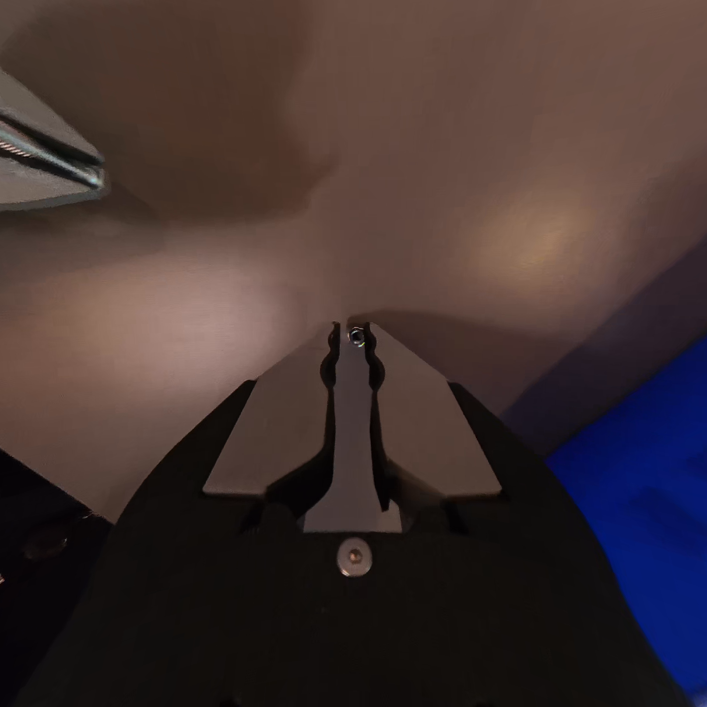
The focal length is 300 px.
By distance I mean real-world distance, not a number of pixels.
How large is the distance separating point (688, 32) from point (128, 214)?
26.5 centimetres

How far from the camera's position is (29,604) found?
0.759ft

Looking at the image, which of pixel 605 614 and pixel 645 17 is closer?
pixel 605 614

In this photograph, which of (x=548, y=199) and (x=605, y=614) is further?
(x=548, y=199)

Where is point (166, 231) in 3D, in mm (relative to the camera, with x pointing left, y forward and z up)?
(102, 162, 67)

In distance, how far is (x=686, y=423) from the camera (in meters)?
0.12

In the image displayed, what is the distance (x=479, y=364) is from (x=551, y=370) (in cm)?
3.5

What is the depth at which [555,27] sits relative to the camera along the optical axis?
4.81 inches

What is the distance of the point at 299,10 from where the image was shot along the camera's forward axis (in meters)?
0.13

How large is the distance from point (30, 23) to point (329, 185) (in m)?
0.17

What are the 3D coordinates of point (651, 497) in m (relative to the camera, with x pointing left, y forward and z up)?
(-0.106, 0.105, -0.051)

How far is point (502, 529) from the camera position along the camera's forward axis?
0.06 meters

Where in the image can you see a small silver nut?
(357,337)

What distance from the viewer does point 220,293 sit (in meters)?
0.17

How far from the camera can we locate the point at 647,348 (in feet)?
0.47

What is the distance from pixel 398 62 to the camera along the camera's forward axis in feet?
0.43

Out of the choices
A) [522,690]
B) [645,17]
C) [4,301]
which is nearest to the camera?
[522,690]

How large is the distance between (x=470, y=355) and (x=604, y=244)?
77 millimetres
